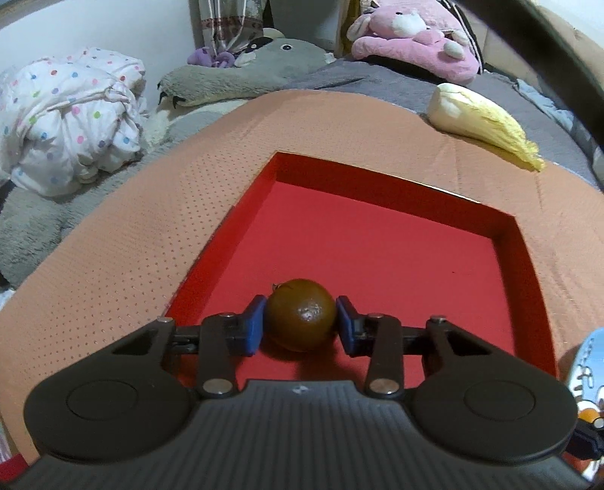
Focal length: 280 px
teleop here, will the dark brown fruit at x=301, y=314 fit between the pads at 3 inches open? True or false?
True.
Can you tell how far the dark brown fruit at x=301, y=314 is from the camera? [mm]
126 millimeters.
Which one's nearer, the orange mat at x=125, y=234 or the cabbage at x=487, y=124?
The orange mat.
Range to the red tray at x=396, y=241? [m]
0.222 meters.
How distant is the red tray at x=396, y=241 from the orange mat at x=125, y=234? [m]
0.231 meters.
